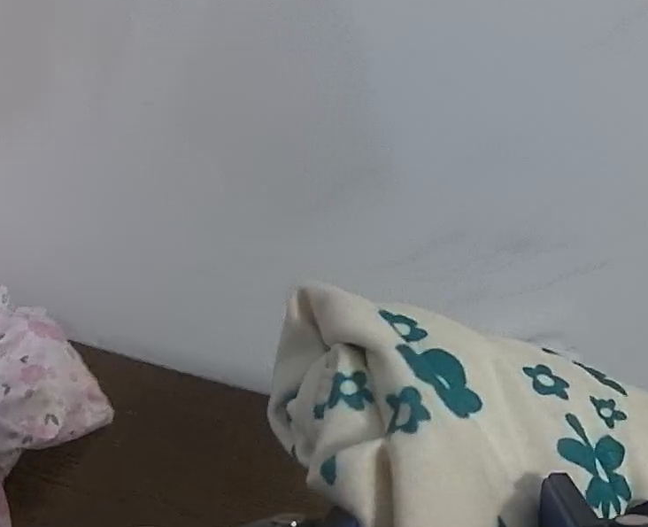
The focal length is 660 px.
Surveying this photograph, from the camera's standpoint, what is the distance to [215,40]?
0.33 meters

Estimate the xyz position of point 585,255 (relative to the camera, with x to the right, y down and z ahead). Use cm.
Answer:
(17.9, -0.8, 43.0)

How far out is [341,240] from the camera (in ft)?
1.34

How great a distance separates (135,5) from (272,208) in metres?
0.14

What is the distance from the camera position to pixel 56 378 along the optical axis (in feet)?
1.05

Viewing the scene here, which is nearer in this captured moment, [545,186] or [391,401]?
[391,401]

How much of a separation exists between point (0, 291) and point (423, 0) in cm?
27.8

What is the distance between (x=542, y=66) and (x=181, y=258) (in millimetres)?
241

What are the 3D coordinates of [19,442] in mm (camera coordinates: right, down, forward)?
(-151, 80, 287)

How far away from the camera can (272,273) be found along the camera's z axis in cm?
41.6

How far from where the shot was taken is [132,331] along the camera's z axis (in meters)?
0.43

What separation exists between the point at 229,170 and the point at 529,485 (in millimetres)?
275

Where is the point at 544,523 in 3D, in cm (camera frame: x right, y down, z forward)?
(4.6, 5.5, 12.7)

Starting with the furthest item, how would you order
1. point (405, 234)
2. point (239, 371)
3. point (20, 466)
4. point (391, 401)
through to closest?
point (239, 371), point (405, 234), point (20, 466), point (391, 401)

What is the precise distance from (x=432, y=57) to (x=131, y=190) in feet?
0.61

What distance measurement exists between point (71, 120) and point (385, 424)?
280 mm

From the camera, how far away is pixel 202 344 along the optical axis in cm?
44.1

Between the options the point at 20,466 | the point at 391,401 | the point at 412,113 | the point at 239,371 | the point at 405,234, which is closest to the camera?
the point at 391,401

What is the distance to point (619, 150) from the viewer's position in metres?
0.38

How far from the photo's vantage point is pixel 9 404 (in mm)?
288

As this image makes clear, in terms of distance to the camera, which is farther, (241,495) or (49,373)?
(241,495)

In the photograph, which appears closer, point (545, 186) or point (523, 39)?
point (523, 39)

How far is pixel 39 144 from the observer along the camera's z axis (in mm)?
350
